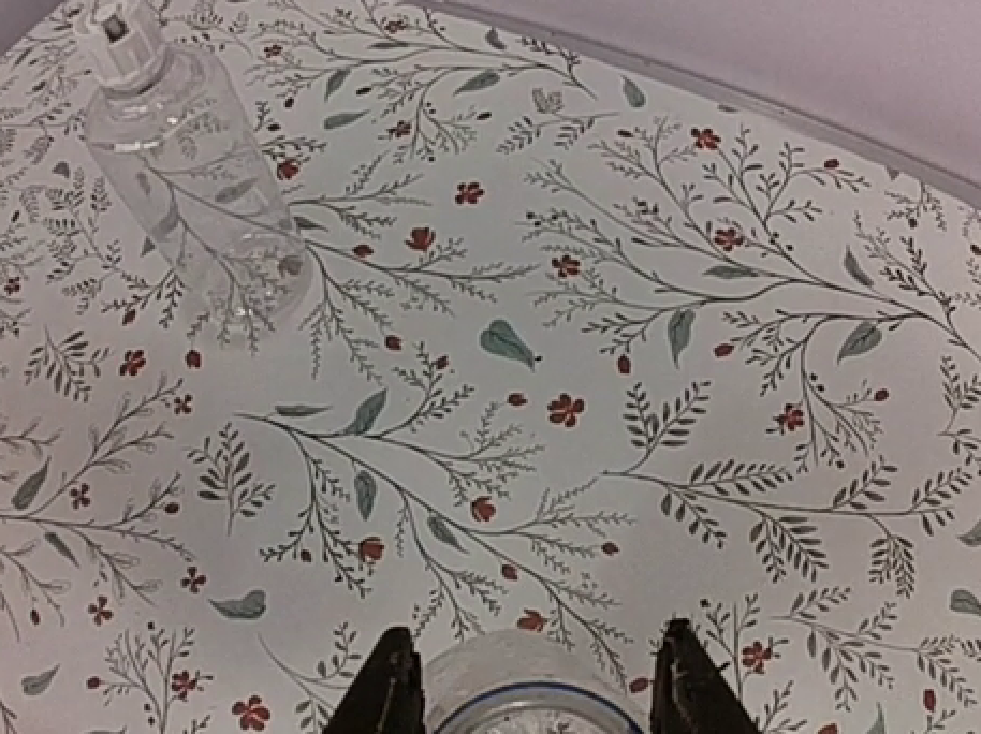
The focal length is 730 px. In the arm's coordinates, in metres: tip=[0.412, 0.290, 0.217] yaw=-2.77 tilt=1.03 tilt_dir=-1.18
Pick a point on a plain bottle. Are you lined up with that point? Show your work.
Plain bottle: pixel (183, 170)
Going straight down, the gripper lands at: (558, 696)
Offset right in the image: about -0.144 m
Offset up in the image: about 0.186 m
Image right, in the arm's axes = (cos(yaw), sin(yaw)) = (cos(-2.77), sin(-2.77)) = (-0.932, -0.363)
Image up, in the arm's axes = (-sin(yaw), cos(yaw)) = (0.363, -0.932)
Move = offset right * image right + offset up * image up = -0.144 * (-0.932, -0.363) + 0.186 * (0.363, -0.932) = (0.202, -0.121) m
Target = tip + move = (0.412, 0.290) + (0.202, -0.121) = (0.614, 0.169) m
Distance to move = sqrt(0.202^2 + (-0.121)^2) = 0.235 m
Lined up (within 0.02 m)? 0.235 >= 0.02, so no
